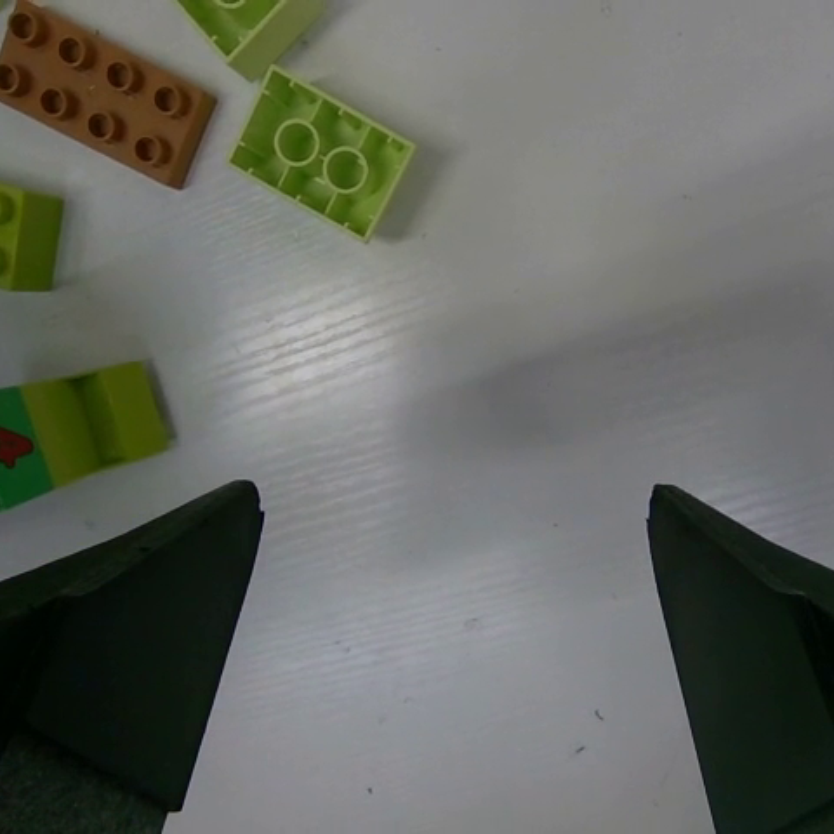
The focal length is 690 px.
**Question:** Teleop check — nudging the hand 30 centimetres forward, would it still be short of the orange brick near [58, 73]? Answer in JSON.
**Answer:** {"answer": false}

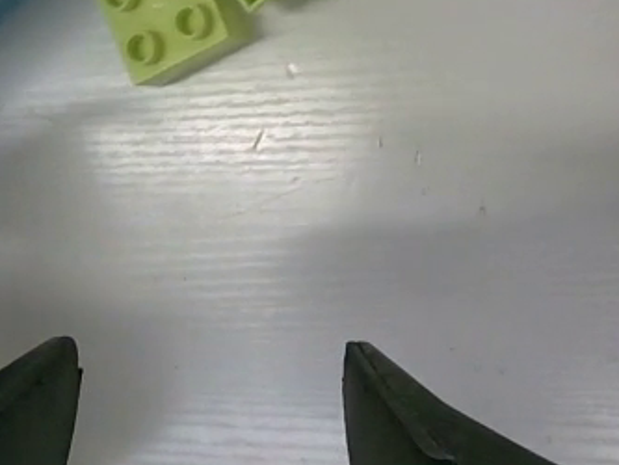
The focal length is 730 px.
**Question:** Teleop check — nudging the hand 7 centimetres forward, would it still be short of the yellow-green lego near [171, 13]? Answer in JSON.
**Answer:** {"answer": true}

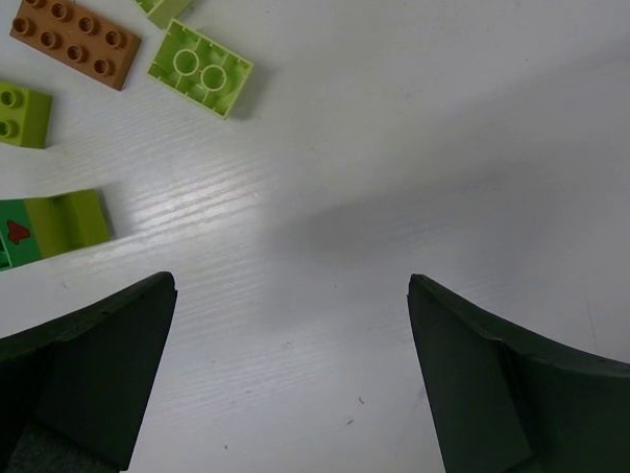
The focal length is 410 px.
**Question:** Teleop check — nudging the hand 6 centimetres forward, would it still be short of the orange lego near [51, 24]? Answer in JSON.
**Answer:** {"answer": true}

